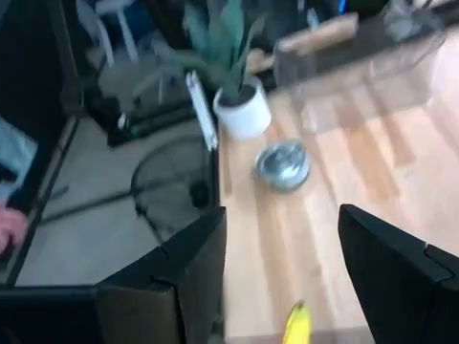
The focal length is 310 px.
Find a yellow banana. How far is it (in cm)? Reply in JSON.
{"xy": [297, 330], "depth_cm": 27.5}
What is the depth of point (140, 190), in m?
1.249
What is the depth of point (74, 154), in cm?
227.9
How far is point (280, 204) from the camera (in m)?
0.483
